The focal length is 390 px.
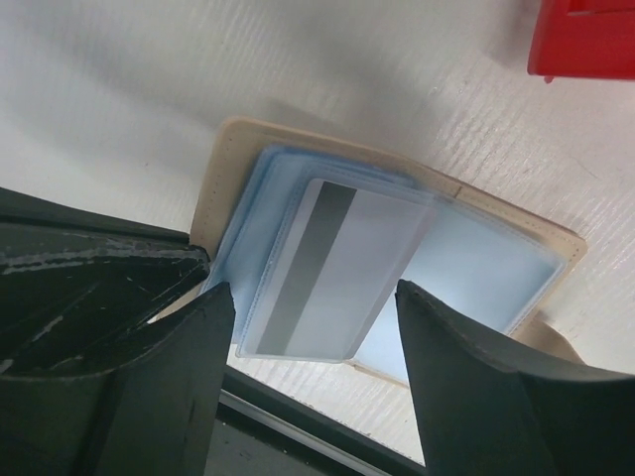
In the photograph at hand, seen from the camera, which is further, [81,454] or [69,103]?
[69,103]

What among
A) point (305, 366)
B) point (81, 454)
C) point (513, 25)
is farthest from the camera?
point (305, 366)

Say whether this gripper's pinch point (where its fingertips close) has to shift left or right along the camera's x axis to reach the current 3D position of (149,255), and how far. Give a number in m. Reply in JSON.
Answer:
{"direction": "left", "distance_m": 0.046}

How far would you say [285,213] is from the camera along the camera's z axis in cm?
14.3

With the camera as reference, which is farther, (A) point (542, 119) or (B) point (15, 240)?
(A) point (542, 119)

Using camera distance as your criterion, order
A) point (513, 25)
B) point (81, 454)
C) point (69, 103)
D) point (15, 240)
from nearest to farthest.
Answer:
point (81, 454) < point (15, 240) < point (513, 25) < point (69, 103)

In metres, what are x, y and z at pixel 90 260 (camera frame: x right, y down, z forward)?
(-0.056, 0.006, 0.099)

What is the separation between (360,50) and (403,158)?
44 mm

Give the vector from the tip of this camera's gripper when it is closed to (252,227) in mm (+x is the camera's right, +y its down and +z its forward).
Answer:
(-21, -21, -7)

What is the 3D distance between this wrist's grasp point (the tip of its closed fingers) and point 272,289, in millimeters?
21

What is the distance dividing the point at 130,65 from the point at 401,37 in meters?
0.11

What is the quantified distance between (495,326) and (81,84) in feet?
0.70

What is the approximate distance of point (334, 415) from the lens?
0.725ft

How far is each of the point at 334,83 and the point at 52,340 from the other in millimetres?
128

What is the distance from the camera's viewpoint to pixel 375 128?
16.1 centimetres

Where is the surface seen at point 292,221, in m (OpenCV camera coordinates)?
(-0.008, -0.006, 0.146)

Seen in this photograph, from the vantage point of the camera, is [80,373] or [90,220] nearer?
[80,373]

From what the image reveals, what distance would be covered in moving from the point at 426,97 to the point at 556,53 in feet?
0.16

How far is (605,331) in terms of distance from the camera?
18.8 centimetres

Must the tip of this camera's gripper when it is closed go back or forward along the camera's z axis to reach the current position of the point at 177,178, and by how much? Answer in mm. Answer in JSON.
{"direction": "forward", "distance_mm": 27}

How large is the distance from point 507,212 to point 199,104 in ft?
0.45

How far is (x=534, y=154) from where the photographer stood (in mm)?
160

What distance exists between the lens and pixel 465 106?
15.5cm

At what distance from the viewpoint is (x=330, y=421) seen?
0.735 ft

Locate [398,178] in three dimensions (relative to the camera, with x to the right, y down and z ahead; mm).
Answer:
(33, -23, 152)

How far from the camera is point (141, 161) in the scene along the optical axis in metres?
0.17

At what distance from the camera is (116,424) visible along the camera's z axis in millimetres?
64
